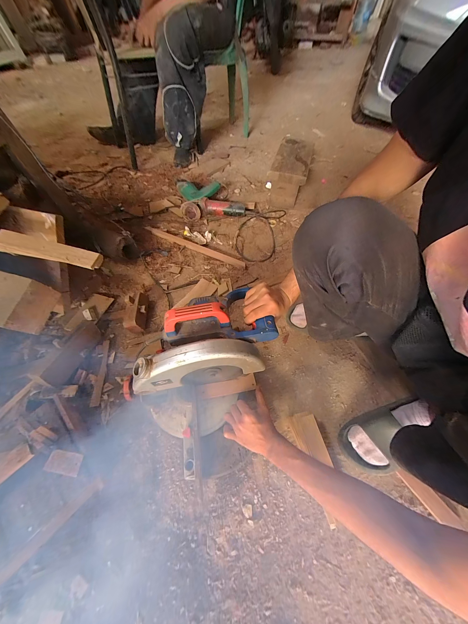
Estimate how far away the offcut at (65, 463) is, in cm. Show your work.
Opposite edges: (47, 458), (80, 467)
Real span ≈ 6.4 cm
Span in the image = √((80 − 47)² + (467 − 458)²) = 34 px
Focal length ≈ 210 px
Depth = focal length × real span / span in the image = 210 × 6.4 / 34 = 39.5 cm
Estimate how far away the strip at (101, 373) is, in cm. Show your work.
Opposite edges: (108, 339), (93, 407)
Real span ≈ 19.5 cm
Span in the image = √((108 − 93)² + (407 − 339)²) = 70 px
Depth = focal length × real span / span in the image = 210 × 19.5 / 70 = 58.5 cm
